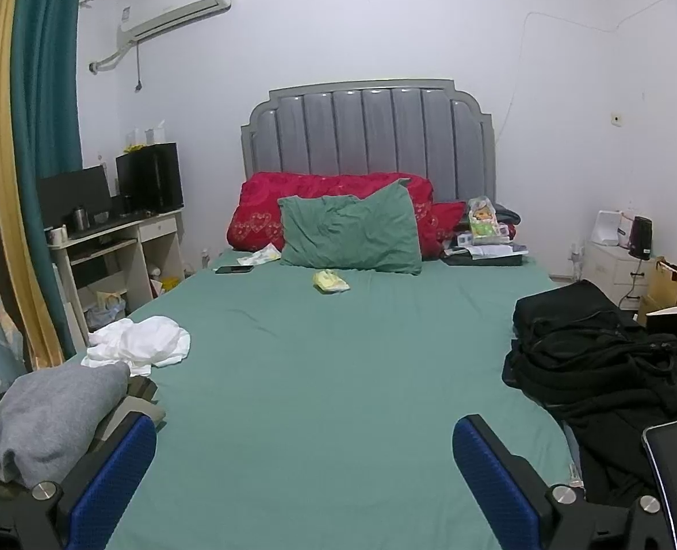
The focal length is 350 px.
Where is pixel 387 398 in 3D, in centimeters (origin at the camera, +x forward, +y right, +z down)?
(61.1, 9.2, 22.2)

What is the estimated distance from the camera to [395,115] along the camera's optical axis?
1852 millimetres

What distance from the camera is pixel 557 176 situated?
6.103 ft

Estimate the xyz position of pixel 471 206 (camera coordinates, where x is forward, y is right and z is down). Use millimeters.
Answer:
(1537, 616, -325)

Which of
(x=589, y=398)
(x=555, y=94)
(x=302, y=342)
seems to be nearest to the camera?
(x=589, y=398)

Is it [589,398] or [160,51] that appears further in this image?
[160,51]

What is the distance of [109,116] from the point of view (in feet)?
6.488

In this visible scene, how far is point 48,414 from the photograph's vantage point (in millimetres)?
384

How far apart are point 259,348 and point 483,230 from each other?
111.2cm

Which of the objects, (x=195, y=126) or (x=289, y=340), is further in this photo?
(x=195, y=126)

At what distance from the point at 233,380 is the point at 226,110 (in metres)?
1.877

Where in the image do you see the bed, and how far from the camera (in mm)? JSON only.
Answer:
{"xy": [336, 368], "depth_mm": 721}

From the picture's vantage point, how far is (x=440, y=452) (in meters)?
0.470

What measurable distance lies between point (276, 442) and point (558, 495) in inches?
20.27

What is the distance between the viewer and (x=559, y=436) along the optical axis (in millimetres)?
456

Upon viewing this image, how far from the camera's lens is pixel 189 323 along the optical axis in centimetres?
97.8

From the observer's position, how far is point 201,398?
620 millimetres

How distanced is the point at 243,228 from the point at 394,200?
77.4cm
